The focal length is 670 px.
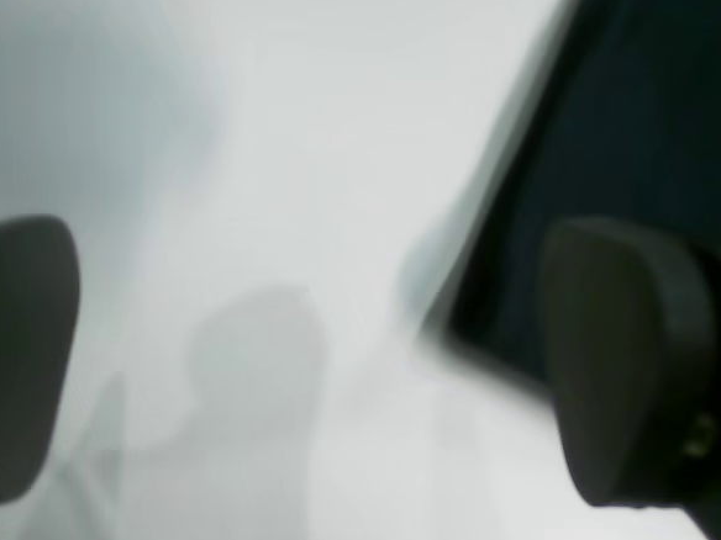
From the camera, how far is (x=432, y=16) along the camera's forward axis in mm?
212

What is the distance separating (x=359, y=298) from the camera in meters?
0.198

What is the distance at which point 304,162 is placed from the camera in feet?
0.652

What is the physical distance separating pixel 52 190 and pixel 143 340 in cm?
4.9

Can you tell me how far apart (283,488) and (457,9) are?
155mm

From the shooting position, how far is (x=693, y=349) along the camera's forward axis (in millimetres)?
71

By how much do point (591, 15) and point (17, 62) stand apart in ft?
0.582

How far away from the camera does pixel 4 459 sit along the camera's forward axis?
79 mm

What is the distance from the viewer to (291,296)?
19.4 centimetres

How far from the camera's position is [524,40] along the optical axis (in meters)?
0.217

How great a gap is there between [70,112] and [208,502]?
116mm

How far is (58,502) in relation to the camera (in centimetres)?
17.5

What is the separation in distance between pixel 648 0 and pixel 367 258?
0.130 metres

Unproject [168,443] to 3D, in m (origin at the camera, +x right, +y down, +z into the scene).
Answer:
(-0.053, 0.048, 0.182)

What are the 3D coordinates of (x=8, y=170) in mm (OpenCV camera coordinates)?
(-97, -27, 179)

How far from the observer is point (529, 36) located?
217 mm

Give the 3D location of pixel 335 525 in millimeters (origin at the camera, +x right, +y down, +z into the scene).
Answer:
(-8, 72, 188)
